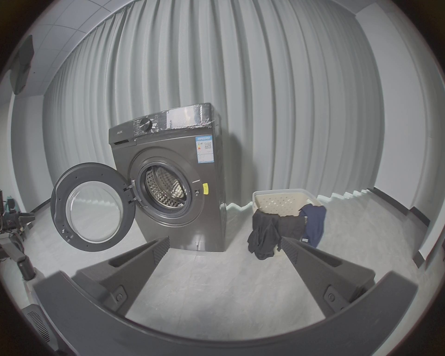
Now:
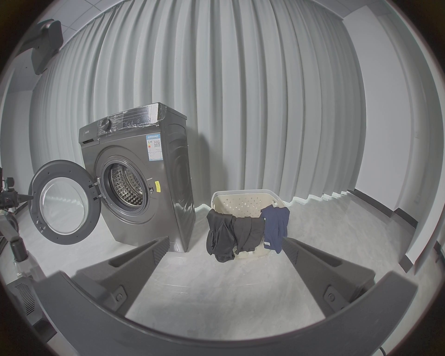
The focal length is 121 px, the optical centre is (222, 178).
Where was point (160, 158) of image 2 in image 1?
[212, 160]
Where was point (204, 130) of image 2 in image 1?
[236, 130]
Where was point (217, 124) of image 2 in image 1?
[248, 124]
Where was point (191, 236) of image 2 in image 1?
[225, 236]
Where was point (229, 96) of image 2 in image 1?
[259, 96]
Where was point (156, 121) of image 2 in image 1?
[208, 122]
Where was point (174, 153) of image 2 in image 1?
[218, 154]
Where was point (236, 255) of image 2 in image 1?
[276, 252]
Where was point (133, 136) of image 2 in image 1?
[180, 137]
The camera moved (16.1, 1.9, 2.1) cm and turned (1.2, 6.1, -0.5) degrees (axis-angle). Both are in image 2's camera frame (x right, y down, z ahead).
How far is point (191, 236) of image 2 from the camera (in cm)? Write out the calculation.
Same point in image 1: (225, 236)
Lens distortion: too large to triangulate
Estimated depth ≈ 83.1 cm
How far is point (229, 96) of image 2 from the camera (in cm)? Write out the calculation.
Same point in image 1: (259, 96)
Lens distortion: too large to triangulate
Estimated depth ≈ 89.0 cm
